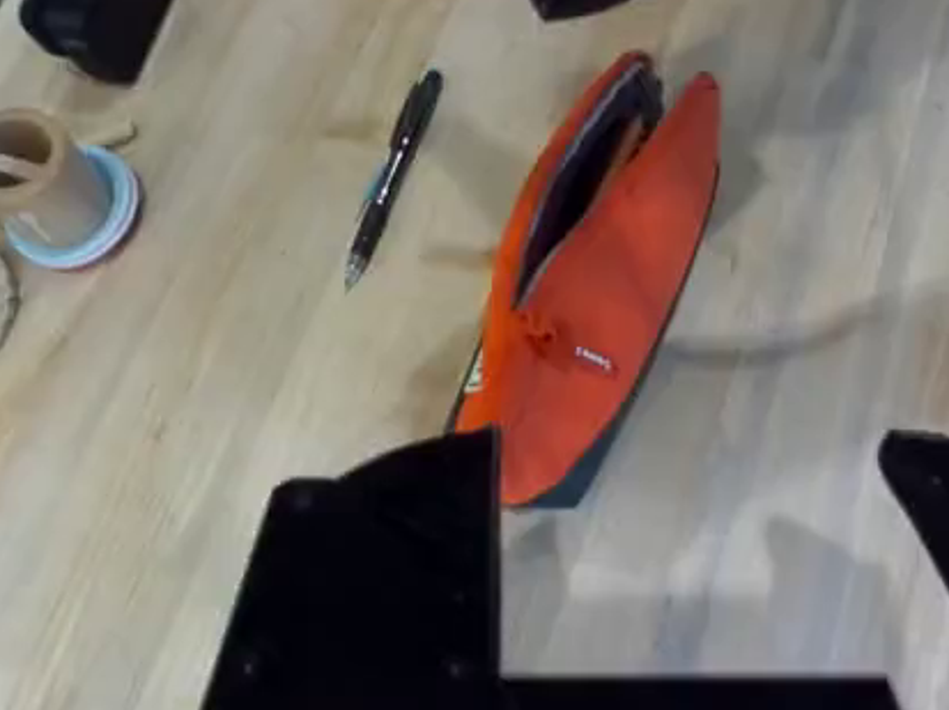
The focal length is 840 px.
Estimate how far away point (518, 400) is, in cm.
35.3
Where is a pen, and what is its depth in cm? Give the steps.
Location: (421, 102)
Endpoints: (344, 284), (434, 70)
Size in the image = sqrt((434 - 344)^2 + (284 - 70)^2) = 232 px
Actual size: about 14.2 cm
Distance from the camera = focal length * actual size / size in the image = 840 * 14.2 / 232 = 51.4 cm
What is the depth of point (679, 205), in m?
0.388
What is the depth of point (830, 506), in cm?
40.1
